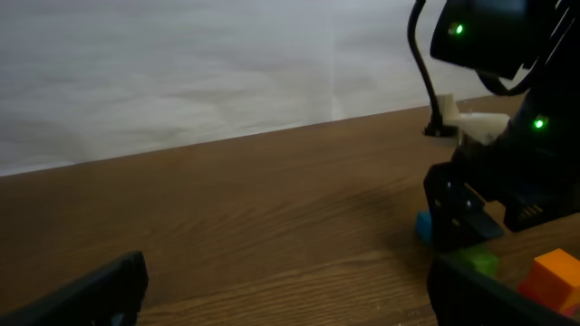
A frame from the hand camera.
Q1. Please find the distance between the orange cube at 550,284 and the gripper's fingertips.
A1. roughly 25.1 centimetres

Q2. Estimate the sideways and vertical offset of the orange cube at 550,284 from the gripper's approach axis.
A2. right by 20.1 centimetres and down by 11.1 centimetres

